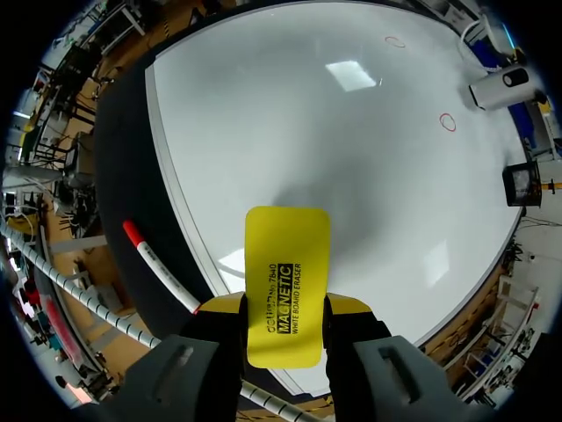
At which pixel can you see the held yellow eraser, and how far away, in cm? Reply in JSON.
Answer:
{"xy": [285, 281], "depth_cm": 9.4}

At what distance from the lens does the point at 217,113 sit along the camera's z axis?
0.16m

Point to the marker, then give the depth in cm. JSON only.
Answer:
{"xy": [159, 265], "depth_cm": 16.6}

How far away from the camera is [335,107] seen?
0.530ft

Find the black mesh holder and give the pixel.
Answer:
(524, 182)

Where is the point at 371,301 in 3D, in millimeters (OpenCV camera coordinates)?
(91, 90, 164)

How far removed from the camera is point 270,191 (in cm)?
16.4

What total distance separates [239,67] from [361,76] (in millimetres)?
144

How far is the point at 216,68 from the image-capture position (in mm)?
162

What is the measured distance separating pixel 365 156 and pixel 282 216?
4.64 inches

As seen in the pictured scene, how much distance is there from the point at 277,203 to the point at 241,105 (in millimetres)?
108

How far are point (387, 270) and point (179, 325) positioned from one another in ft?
0.82

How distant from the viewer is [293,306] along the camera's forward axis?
9.3 centimetres

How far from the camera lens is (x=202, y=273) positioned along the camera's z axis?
0.547ft

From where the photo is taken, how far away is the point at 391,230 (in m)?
0.16

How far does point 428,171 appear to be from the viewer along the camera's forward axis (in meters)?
0.16

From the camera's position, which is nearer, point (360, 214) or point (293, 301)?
point (293, 301)

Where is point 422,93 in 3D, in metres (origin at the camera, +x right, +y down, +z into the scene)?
(0.188, -0.166, 0.158)

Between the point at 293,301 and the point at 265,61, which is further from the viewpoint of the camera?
the point at 265,61
